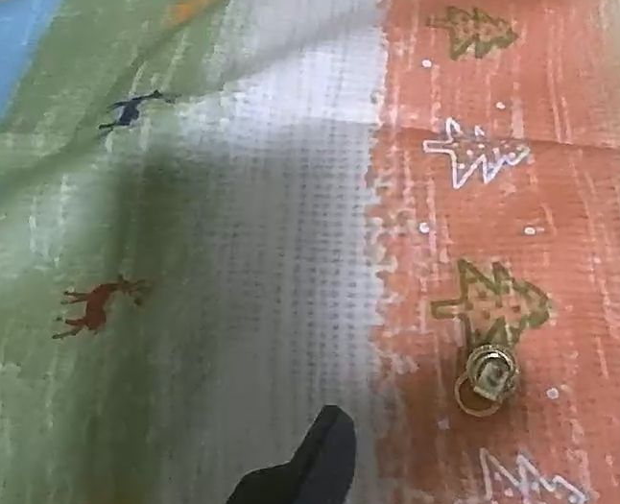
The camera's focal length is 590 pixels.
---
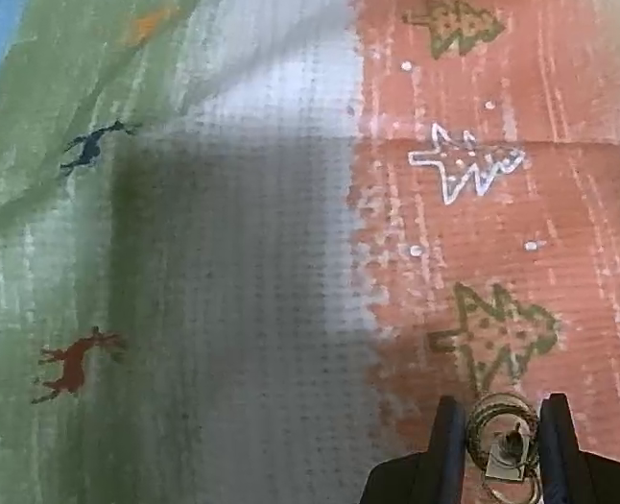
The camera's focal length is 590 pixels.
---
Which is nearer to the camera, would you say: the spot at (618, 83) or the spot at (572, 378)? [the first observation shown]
The spot at (572, 378), it seems.
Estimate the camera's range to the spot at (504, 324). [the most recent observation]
It's roughly 18 cm from the lens.
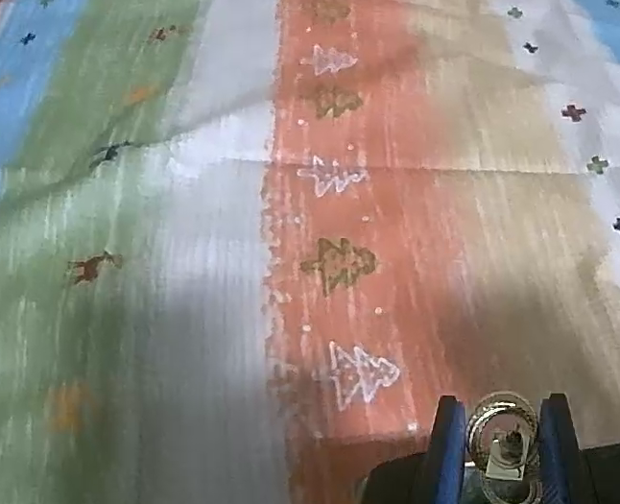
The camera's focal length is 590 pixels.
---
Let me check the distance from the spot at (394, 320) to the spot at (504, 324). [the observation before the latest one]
~4 cm
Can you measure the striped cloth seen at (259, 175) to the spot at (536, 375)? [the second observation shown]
The distance is about 12 cm.
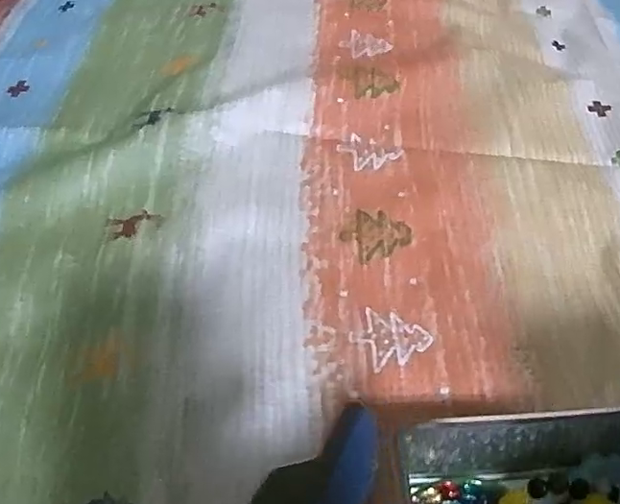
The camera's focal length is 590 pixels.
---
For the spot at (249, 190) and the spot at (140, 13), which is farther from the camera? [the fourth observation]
The farther one is the spot at (140, 13).
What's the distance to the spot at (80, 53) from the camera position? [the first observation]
Around 27 cm.
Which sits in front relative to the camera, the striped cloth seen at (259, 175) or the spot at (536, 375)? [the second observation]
It's the spot at (536, 375).
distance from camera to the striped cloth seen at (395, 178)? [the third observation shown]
37 cm, roughly.
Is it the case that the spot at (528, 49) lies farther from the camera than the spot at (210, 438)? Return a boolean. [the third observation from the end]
true
